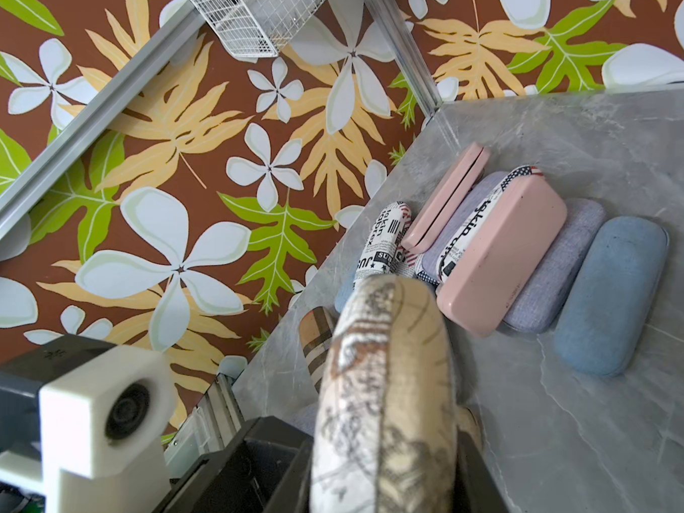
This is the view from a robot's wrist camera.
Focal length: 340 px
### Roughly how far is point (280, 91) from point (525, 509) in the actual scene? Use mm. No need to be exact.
About 654 millimetres, straight-line.

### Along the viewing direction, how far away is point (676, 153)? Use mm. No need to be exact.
Its depth is about 360 millimetres.

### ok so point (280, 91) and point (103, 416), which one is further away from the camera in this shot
Point (280, 91) is farther.

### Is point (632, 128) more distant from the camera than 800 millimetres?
no

